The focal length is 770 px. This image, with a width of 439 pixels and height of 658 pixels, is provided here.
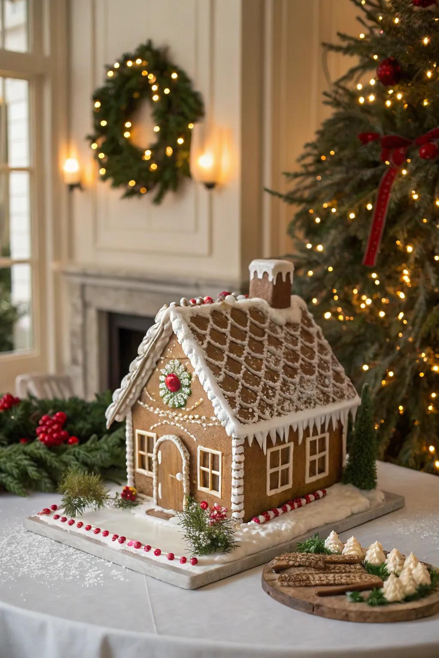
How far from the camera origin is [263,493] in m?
2.15

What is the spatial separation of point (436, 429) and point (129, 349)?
2.76m

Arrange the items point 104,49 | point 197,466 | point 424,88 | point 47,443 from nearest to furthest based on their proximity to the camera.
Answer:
point 197,466 < point 47,443 < point 424,88 < point 104,49

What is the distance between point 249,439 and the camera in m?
2.04

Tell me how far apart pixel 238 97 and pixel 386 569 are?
3115mm

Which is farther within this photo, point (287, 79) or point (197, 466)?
point (287, 79)

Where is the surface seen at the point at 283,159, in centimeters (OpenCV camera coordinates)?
(37, -98, 444)

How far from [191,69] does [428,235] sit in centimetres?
207

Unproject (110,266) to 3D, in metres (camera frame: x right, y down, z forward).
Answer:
(-0.76, -0.44, 5.34)

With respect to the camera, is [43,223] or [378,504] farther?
[43,223]

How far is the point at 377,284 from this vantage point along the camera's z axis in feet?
11.0

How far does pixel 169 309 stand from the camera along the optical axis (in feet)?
7.03

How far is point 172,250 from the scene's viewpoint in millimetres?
4812

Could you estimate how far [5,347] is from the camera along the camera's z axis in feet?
18.6

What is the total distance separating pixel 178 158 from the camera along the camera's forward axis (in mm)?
4652

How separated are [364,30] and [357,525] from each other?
3.48 meters

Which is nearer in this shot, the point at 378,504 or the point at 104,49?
the point at 378,504

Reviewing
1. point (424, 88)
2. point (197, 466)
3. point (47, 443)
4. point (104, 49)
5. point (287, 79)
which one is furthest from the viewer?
point (104, 49)

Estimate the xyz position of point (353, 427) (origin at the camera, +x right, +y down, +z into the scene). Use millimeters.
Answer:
(468, 346, 2689)

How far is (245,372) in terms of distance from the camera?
7.07ft

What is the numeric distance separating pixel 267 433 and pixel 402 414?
144 centimetres

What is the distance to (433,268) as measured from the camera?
3105 millimetres

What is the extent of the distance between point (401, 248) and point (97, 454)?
1601mm
